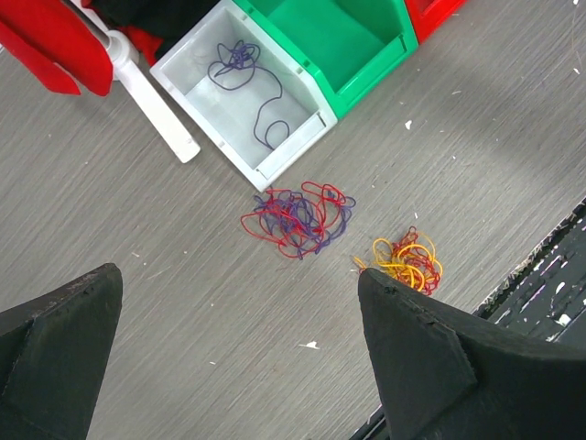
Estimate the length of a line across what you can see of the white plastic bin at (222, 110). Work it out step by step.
Real size ≈ 18.4 cm
Edge pixels: (190, 31), (302, 153)
Size in the image = √((302 - 190)² + (153 - 31)²) = 166 px
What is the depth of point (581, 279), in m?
0.413
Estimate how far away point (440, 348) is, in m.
0.086
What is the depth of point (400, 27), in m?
0.424
